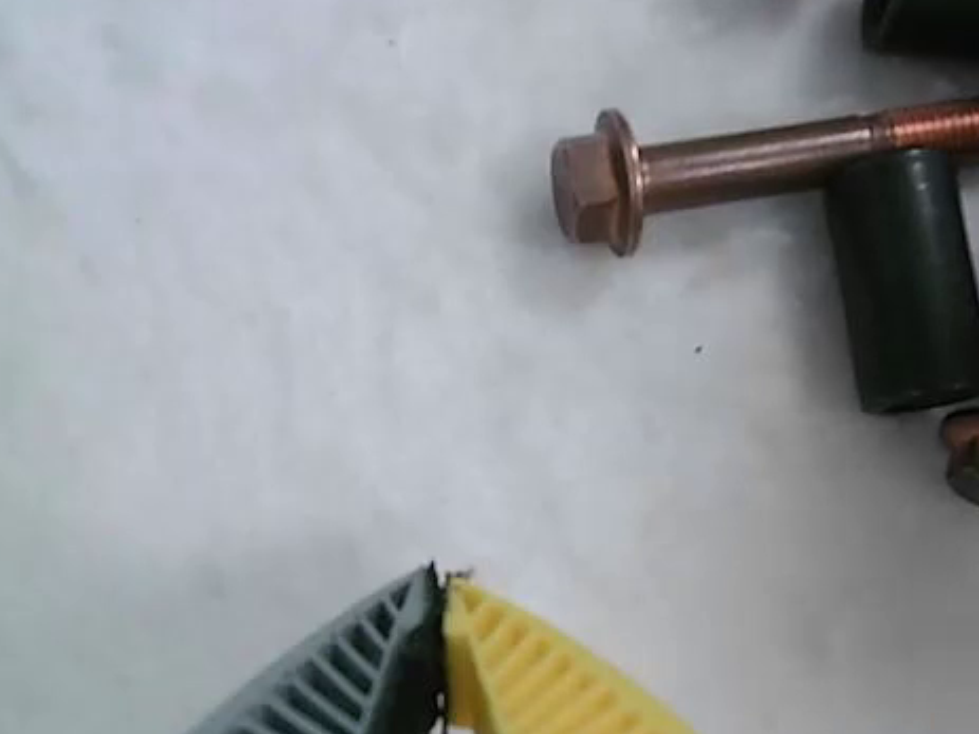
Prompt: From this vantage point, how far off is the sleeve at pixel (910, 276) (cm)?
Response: about 14.8 cm

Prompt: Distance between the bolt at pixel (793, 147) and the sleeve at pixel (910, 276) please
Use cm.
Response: about 2.8 cm

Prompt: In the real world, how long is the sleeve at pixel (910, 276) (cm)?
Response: about 4.1 cm

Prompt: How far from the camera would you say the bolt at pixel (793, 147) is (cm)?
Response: about 15.5 cm

